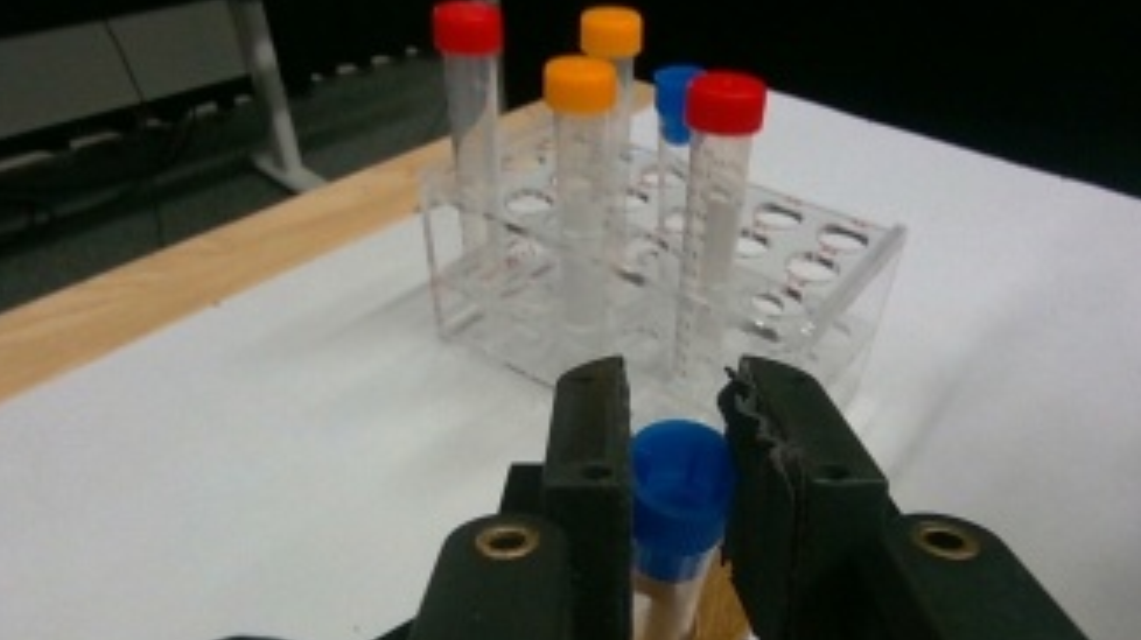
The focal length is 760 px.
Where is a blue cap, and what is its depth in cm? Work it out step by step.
Position in the image: (677, 449)
Edge pixels: (682, 421), (682, 578)
Apparent size = 578 − 421 = 157 px
Real size ≈ 2.0 cm
Depth = focal length × real size ÷ apparent size = 760 × 2.0 ÷ 157 = 9.7 cm
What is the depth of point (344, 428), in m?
0.277
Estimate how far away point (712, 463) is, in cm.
9.3
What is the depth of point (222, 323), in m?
0.321
